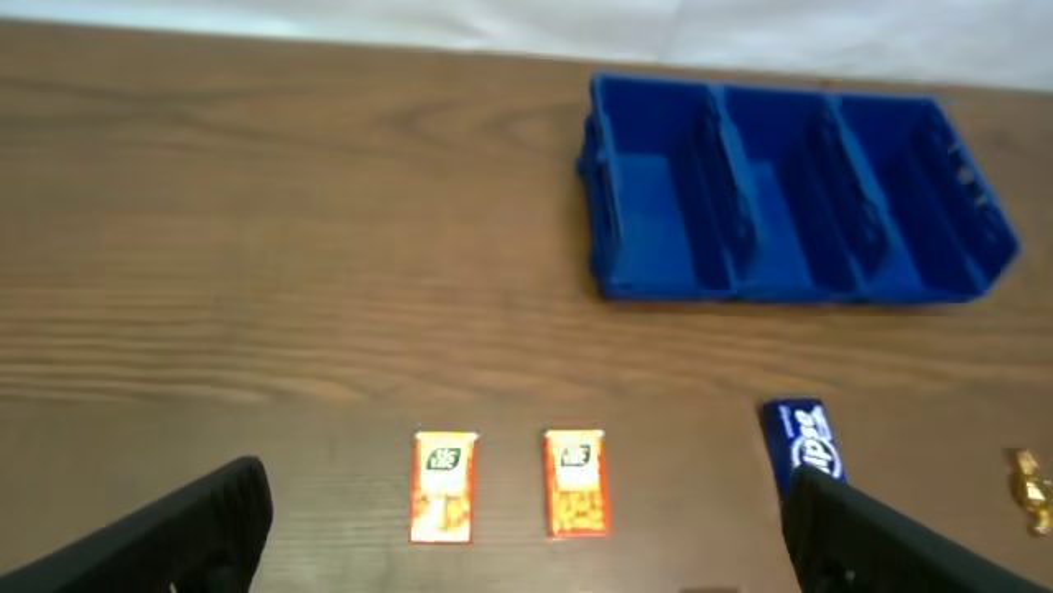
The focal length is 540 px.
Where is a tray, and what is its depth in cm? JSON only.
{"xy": [792, 270], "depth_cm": 43.5}
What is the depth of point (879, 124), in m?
0.45
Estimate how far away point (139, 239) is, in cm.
39.0
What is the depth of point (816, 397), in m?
0.39
